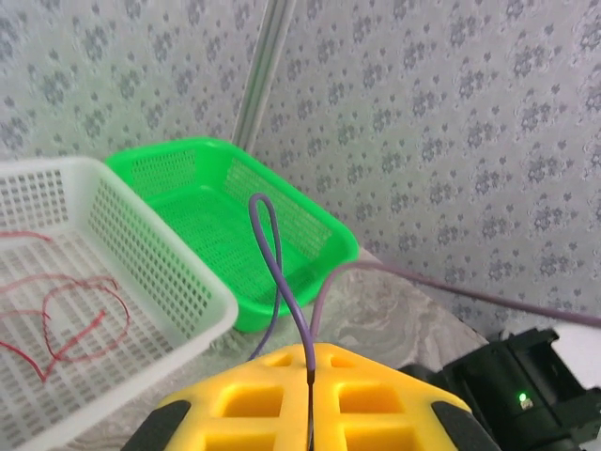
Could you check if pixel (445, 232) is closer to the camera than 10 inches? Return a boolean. false
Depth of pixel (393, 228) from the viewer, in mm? 795 millimetres
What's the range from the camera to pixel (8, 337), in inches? 15.6 inches
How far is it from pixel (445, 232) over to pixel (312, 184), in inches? 12.6 inches
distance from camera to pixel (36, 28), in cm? 46.9 centimetres
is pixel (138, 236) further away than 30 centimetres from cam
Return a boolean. true
